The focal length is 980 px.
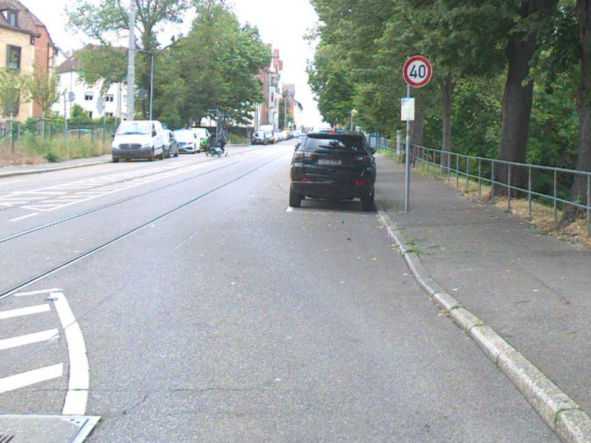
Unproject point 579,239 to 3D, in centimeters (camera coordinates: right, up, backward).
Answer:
(392, -24, -1339)

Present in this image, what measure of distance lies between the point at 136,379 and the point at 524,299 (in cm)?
398

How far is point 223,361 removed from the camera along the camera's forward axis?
669 cm

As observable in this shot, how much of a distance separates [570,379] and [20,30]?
3064 inches

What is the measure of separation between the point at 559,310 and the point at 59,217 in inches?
421

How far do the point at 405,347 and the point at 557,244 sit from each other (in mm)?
6352

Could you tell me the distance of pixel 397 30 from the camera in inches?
1273

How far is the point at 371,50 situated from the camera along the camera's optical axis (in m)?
33.9

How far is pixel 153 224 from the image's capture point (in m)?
16.0

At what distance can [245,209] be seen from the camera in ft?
63.6

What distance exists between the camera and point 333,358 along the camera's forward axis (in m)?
6.82

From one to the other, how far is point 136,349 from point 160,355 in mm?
255

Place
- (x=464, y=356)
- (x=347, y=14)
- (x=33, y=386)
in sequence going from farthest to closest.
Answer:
(x=347, y=14), (x=464, y=356), (x=33, y=386)

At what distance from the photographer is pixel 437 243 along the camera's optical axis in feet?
44.9

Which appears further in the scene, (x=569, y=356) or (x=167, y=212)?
(x=167, y=212)

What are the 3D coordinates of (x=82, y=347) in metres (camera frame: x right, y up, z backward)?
(-1.49, -0.84, -7.03)

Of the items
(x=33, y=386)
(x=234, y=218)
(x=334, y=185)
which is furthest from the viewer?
(x=334, y=185)

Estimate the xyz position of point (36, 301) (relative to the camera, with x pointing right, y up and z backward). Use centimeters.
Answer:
(-229, -67, -893)

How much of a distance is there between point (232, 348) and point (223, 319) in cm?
104

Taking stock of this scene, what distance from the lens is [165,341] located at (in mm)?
7316

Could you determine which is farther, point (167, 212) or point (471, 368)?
point (167, 212)

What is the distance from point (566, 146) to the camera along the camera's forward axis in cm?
5355

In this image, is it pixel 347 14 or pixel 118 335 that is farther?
pixel 347 14
